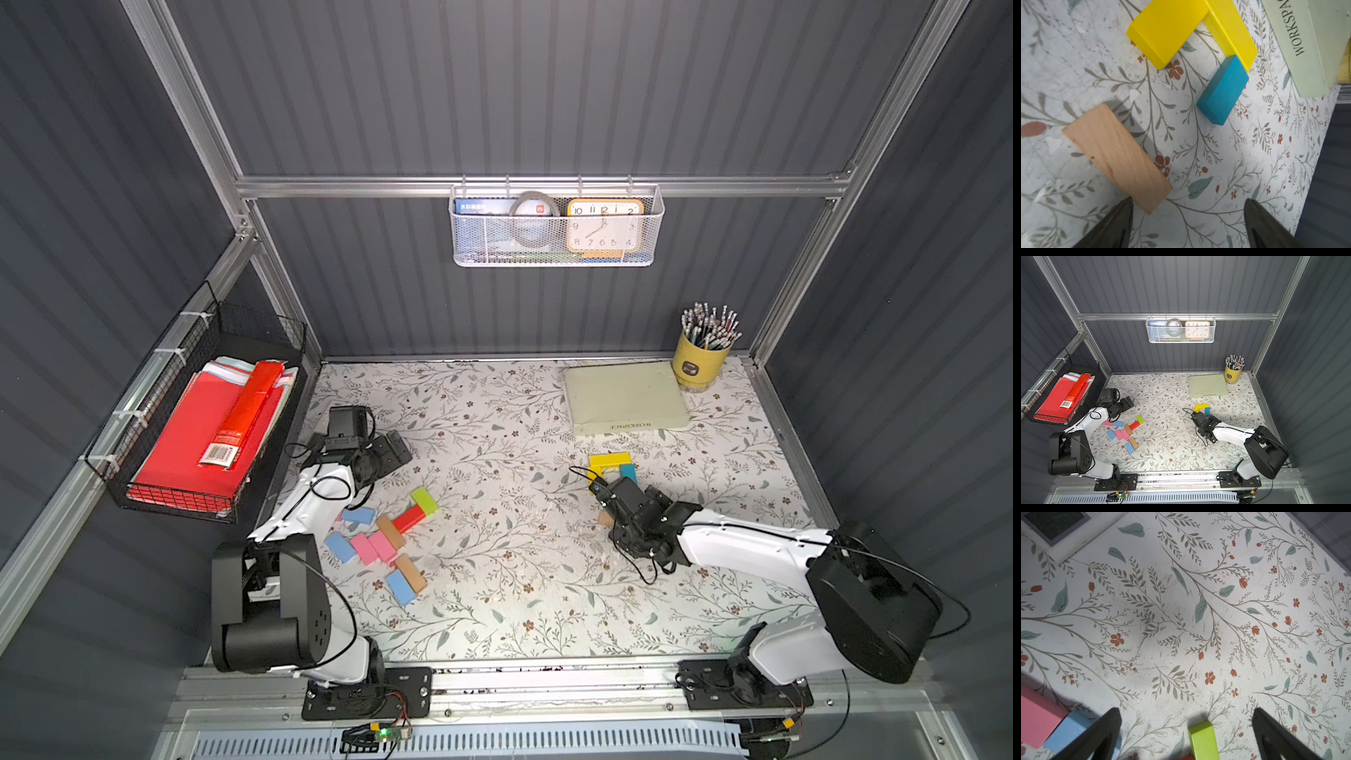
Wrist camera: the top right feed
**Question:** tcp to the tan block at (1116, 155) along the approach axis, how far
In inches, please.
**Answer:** 0.5 inches

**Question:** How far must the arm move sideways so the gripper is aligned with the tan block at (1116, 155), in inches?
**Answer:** left: 1.9 inches

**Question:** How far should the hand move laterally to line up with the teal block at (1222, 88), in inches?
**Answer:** right: 1.1 inches

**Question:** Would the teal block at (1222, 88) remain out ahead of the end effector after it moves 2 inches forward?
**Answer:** yes

